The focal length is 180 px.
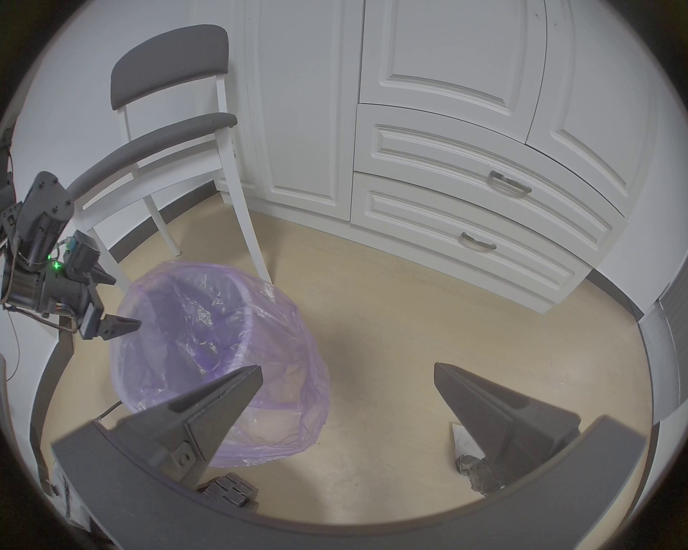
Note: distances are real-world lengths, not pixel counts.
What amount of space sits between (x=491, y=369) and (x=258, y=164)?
1.010 meters

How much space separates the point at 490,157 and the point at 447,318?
0.426m

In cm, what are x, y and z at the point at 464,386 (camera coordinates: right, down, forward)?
(5.2, 4.7, 6.3)

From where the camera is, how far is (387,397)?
13.48 inches

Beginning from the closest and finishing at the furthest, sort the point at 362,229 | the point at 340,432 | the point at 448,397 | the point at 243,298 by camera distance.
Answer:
the point at 448,397, the point at 243,298, the point at 340,432, the point at 362,229

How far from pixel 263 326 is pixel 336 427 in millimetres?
272

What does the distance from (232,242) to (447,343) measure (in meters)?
0.816

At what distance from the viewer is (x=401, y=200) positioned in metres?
0.494

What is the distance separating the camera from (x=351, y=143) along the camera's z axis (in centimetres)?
44.0

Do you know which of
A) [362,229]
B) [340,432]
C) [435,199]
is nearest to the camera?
[340,432]

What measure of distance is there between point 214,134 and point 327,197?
41.3cm

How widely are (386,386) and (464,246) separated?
43.8cm

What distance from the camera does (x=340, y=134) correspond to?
0.434 m

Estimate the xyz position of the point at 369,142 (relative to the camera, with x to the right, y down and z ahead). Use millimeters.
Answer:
(68, -343, 417)

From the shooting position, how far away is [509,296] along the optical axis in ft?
1.668

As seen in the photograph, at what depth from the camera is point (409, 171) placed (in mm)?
423

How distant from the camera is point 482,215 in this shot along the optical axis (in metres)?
0.402

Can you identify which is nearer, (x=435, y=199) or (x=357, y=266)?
(x=435, y=199)

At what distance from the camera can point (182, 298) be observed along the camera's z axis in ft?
0.782

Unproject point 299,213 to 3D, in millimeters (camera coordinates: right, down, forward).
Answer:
(-178, -250, 718)

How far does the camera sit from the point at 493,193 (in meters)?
0.351

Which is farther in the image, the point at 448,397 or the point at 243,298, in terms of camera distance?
the point at 243,298
